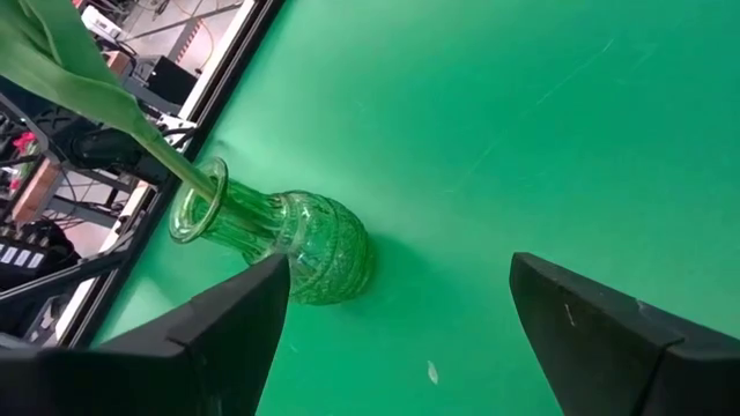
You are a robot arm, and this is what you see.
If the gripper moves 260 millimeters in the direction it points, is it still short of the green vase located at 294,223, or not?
no
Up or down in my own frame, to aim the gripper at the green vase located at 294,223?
down
